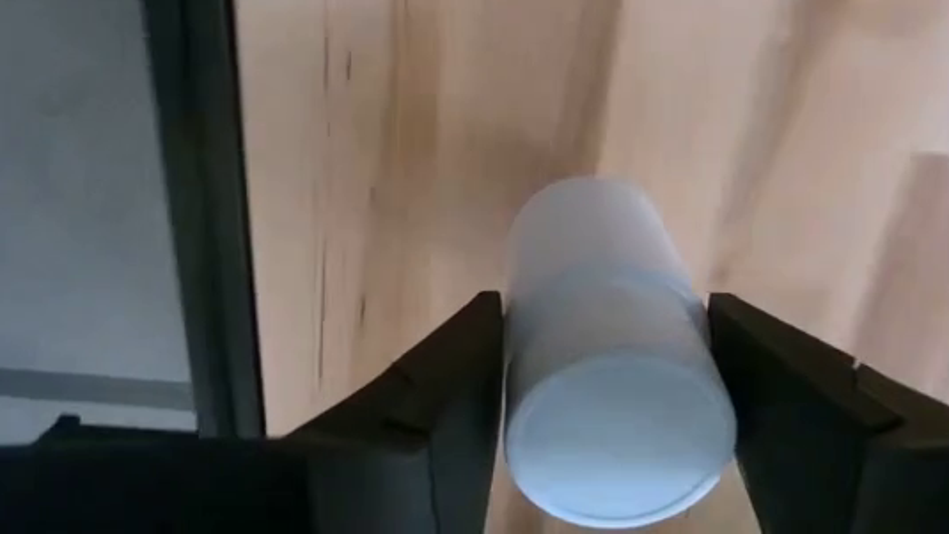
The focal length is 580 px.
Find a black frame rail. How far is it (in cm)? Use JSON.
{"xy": [197, 162], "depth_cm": 15.4}
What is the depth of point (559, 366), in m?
0.076
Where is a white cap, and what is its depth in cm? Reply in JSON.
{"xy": [612, 430], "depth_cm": 7.8}
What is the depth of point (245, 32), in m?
0.143
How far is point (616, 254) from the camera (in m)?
0.099
